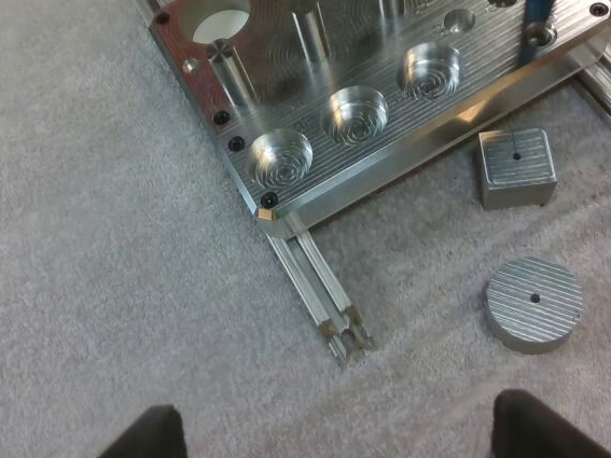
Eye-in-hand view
distance the spot at (271, 109) and the fixture at (310, 113)
(in cm)
=> 2.6 cm
In terms of distance to the camera, which is greater: the spot at (328, 276) or the spot at (29, 77)?
=> The spot at (29, 77)
I want to know how far the fixture at (310, 113) is from the camera. (in cm)
=> 40.2 cm
What's the distance to the spot at (502, 350) from the camera position? (in cm)
=> 37.9 cm
How far into the scene is the spot at (593, 328), counting from the camera? (in cm)
=> 37.4 cm
Given 30 cm, is the spot at (335, 77) nearer the camera than that?
=> No
Tell me how far into the scene the spot at (588, 372) sits, measured from the camera. (in cm)
=> 36.5 cm
